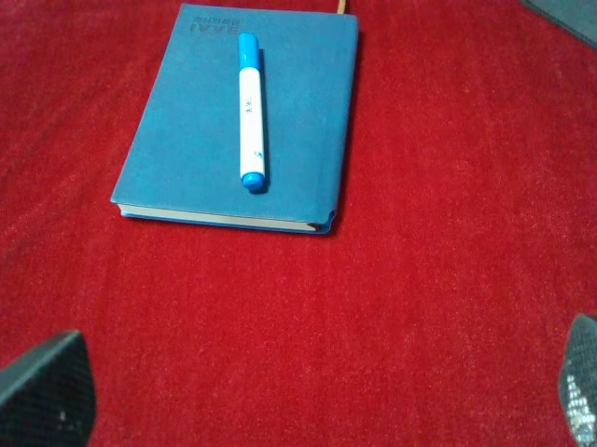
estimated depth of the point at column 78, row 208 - 0.400 m
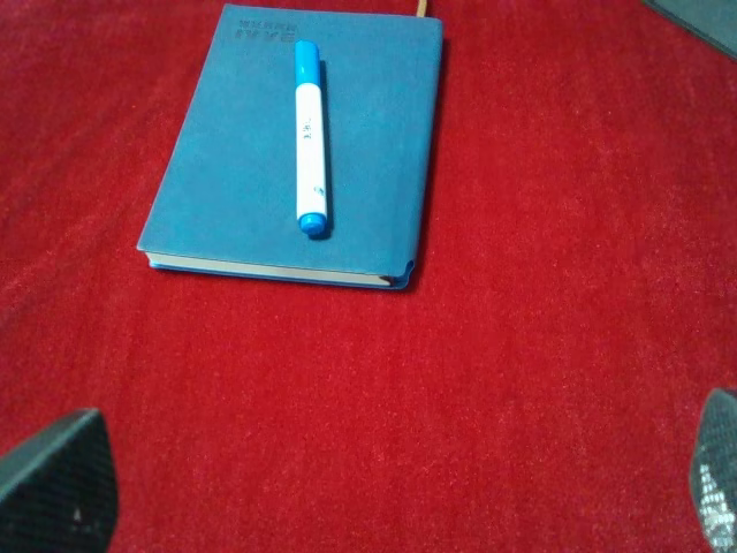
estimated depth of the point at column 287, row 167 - 0.409 m
